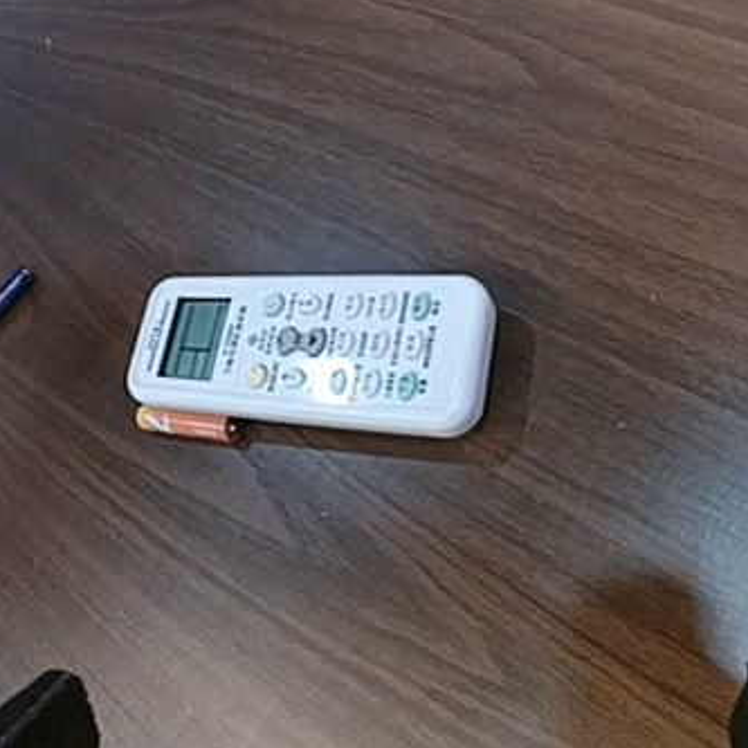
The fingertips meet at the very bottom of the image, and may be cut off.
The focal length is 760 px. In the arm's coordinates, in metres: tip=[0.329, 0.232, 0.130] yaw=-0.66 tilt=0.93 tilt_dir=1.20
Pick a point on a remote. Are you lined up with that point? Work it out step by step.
Remote: at (331, 351)
Spot straight below the gripper: (568, 691)
Gap right in the image ≈ -0.061 m
Gap up in the image ≈ 0.105 m
Image right, in the arm's axes = (cos(yaw), sin(yaw)) = (cos(-0.66), sin(-0.66)) = (0.790, -0.613)
Image up, in the arm's axes = (-sin(yaw), cos(yaw)) = (0.613, 0.790)
Move = gap right * image right + gap up * image up = -0.061 * (0.790, -0.613) + 0.105 * (0.613, 0.790) = (0.016, 0.120) m
Goal = tip + move = (0.329, 0.232) + (0.016, 0.120) = (0.345, 0.352) m
Distance to move = sqrt(0.016^2 + 0.120^2) = 0.121 m
Lined up (within 0.02 m)? 0.121 >= 0.02, so no
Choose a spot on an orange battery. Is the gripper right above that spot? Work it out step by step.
Orange battery: at (192, 425)
Spot straight below the gripper: (568, 691)
Gap right in the image ≈ -0.121 m
Gap up in the image ≈ 0.091 m
Image right, in the arm's axes = (cos(yaw), sin(yaw)) = (cos(-0.66), sin(-0.66)) = (0.790, -0.613)
Image up, in the arm's axes = (-sin(yaw), cos(yaw)) = (0.613, 0.790)
Move = gap right * image right + gap up * image up = -0.121 * (0.790, -0.613) + 0.091 * (0.613, 0.790) = (-0.040, 0.146) m
Goal = tip + move = (0.329, 0.232) + (-0.040, 0.146) = (0.289, 0.378) m
Distance to move = sqrt((-0.040)^2 + 0.146^2) = 0.151 m
Lined up (within 0.02 m)? 0.151 >= 0.02, so no
